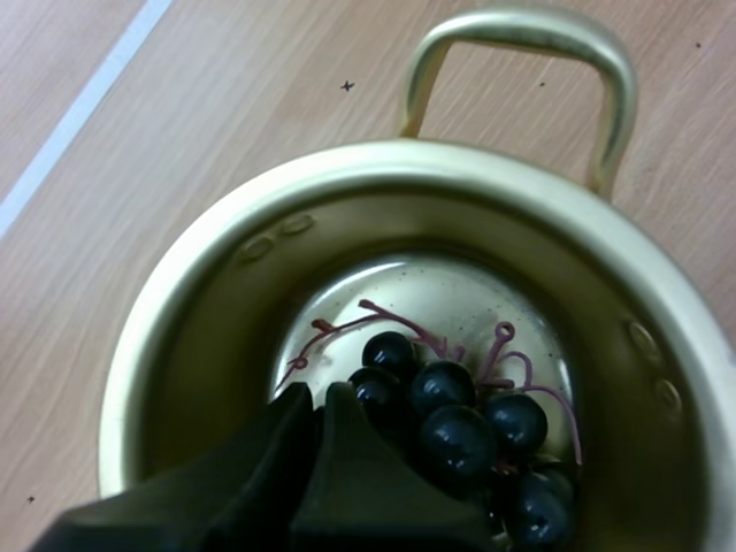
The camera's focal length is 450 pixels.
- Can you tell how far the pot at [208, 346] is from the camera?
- Approximately 147 millimetres.
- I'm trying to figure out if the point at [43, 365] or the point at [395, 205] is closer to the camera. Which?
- The point at [395, 205].
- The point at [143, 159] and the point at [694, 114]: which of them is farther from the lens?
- The point at [143, 159].
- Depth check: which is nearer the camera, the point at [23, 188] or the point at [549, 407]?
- The point at [549, 407].
